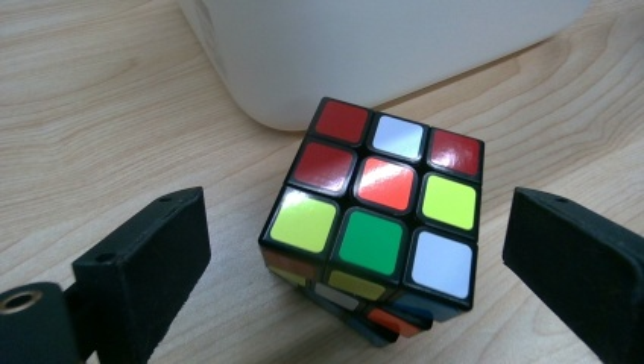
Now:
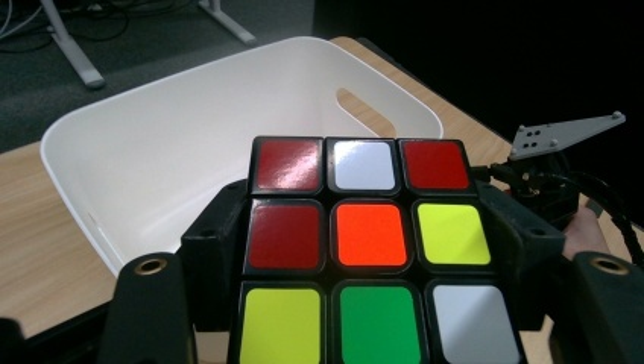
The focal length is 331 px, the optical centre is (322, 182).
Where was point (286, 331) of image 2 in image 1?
moved
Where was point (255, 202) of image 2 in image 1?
moved
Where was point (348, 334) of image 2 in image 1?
moved
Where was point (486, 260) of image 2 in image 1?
moved
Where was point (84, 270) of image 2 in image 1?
[123, 13]
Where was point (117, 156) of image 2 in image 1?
out of view
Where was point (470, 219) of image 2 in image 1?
moved
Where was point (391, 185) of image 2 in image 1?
moved
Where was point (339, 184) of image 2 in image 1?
moved
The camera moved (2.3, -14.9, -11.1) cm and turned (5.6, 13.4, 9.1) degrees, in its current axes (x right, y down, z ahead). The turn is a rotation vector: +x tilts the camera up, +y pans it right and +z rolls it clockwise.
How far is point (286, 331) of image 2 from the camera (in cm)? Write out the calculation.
In image 1: it moved, so can't triangulate
Depth by eye ≈ 6.7 cm
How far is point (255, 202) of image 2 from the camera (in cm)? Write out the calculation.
In image 1: it moved, so can't triangulate
Depth by eye ≈ 8.6 cm
